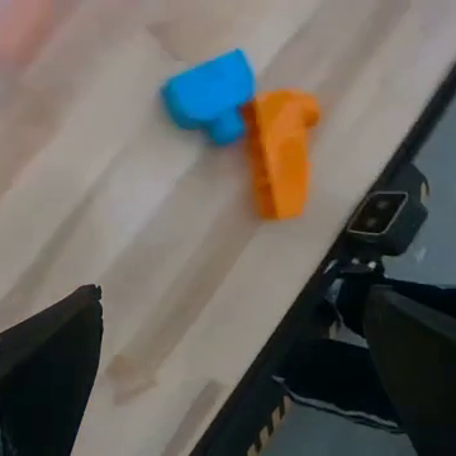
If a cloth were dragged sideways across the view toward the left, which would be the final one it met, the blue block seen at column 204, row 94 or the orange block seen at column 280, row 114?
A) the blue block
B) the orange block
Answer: A
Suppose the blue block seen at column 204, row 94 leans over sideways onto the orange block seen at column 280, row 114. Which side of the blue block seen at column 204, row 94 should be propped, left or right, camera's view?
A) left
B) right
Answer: B
